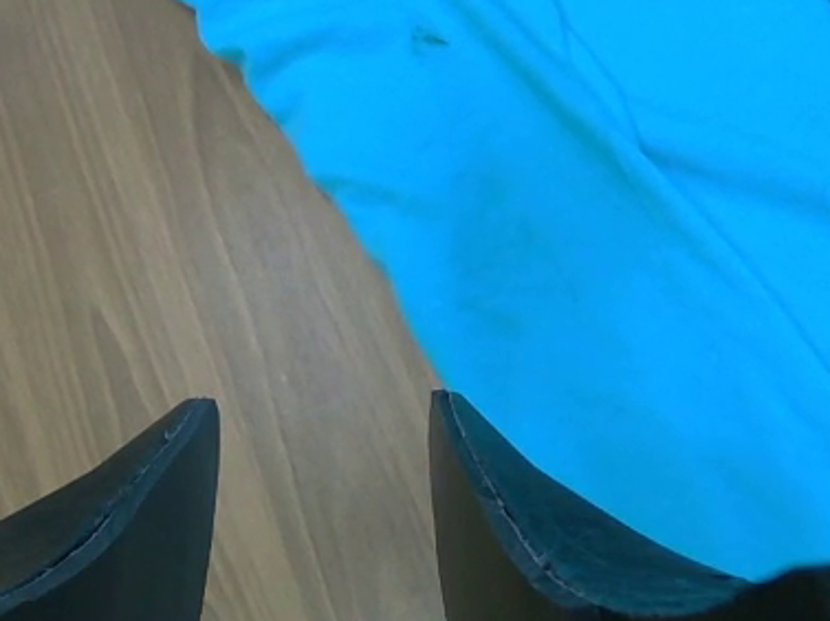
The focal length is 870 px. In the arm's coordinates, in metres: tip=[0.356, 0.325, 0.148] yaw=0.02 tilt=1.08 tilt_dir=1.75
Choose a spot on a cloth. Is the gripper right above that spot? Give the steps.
Cloth: at (659, 60)
Going straight down, the gripper lands at: (452, 435)
Error right in the image ≈ 0.066 m
Error up in the image ≈ 0.105 m
Image right, in the arm's axes = (cos(yaw), sin(yaw)) = (cos(0.02), sin(0.02)) = (1.000, 0.020)
Image up, in the arm's axes = (-sin(yaw), cos(yaw)) = (-0.020, 1.000)
Move = error right · image right + error up · image up = 0.066 · (1.000, 0.020) + 0.105 · (-0.020, 1.000) = (0.064, 0.106) m
Goal = tip + move = (0.356, 0.325) + (0.064, 0.106) = (0.420, 0.431) m
Length of the move = √(0.064² + 0.106²) = 0.124 m
Lined up (within 0.02 m)? 0.124 ≥ 0.02, so no
